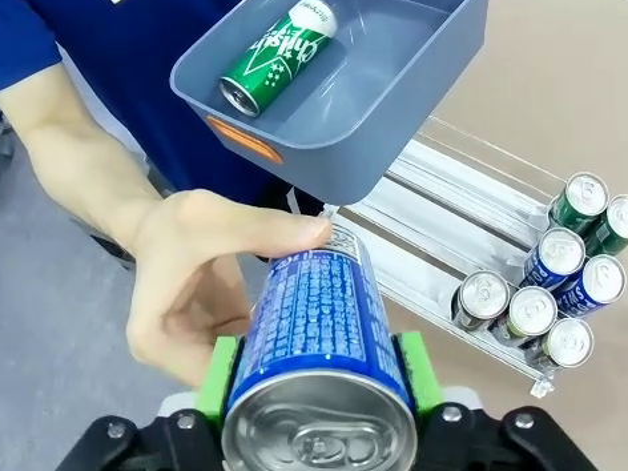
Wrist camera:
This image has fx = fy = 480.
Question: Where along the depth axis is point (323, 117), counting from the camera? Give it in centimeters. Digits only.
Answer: 46.2

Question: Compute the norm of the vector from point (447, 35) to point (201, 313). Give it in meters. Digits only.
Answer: 0.292

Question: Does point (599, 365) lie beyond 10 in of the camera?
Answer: Yes

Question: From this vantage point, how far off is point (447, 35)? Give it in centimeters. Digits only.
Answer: 36.6

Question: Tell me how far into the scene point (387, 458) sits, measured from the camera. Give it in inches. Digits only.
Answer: 5.1

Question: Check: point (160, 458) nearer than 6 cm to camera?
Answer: No

